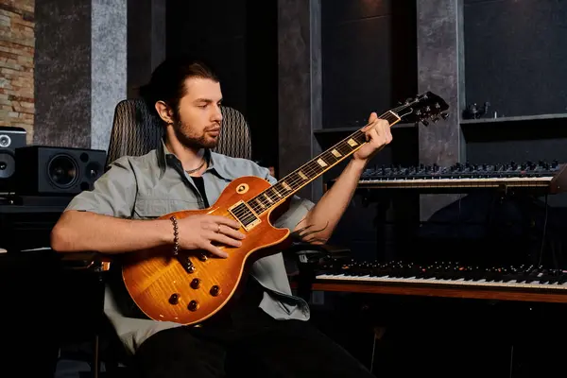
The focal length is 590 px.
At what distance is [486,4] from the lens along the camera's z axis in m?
4.07

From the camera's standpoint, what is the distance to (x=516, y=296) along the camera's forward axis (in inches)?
81.7

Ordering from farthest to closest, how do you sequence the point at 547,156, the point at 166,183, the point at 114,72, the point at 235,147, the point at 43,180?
the point at 114,72 → the point at 547,156 → the point at 43,180 → the point at 235,147 → the point at 166,183

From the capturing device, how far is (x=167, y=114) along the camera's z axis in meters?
2.13

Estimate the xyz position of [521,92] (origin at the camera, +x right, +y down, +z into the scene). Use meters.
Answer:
(1.58, -0.64, 3.92)

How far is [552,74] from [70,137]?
11.8 feet

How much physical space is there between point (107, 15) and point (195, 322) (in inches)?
153

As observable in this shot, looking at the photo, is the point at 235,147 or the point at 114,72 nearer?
the point at 235,147

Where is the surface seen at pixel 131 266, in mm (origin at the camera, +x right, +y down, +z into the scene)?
(-436, 224, 1700)

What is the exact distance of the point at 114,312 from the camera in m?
1.73

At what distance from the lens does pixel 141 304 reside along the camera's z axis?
5.41 ft

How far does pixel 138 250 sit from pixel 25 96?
162 inches

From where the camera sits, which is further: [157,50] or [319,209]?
[157,50]

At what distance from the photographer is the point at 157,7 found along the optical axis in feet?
17.3

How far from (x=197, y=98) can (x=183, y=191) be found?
323 mm

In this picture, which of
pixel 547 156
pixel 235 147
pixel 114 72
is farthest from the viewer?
pixel 114 72

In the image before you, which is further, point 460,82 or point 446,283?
point 460,82

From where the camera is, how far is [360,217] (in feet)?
14.7

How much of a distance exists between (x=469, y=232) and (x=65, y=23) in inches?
140

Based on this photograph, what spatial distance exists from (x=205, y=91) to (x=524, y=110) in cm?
266

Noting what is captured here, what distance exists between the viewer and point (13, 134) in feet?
11.5

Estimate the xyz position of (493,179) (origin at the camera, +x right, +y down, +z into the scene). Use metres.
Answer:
(1.02, -0.05, 2.88)

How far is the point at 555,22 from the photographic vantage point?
383cm
